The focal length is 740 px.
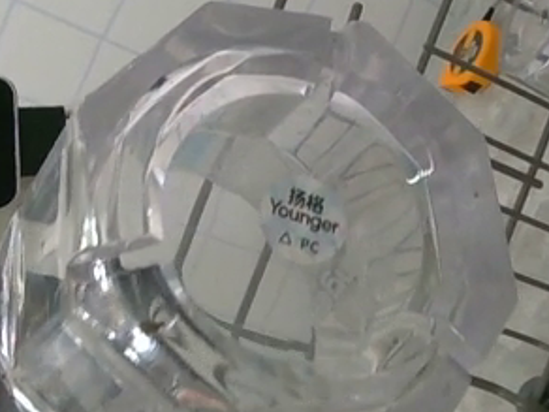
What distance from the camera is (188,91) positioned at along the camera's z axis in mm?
102

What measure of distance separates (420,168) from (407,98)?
0.01 metres

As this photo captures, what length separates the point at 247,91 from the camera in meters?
0.10

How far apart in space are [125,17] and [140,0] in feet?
0.07

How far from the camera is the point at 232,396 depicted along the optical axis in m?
0.10

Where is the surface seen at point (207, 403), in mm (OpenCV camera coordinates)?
(-9, 25, 96)

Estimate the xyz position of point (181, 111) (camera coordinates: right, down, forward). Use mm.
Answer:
(-13, -13, 101)

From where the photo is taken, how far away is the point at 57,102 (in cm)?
66.7

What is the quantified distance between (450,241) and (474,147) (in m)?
0.01

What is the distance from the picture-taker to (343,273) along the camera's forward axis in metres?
0.11

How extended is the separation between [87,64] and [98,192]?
602mm

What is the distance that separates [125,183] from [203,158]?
0.01m

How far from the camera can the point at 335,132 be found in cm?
10.9

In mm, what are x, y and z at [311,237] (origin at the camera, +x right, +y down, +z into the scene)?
(5, 4, 106)

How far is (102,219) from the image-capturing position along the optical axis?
97 mm

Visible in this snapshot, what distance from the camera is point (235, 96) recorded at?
105mm

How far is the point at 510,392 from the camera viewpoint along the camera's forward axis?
402 mm
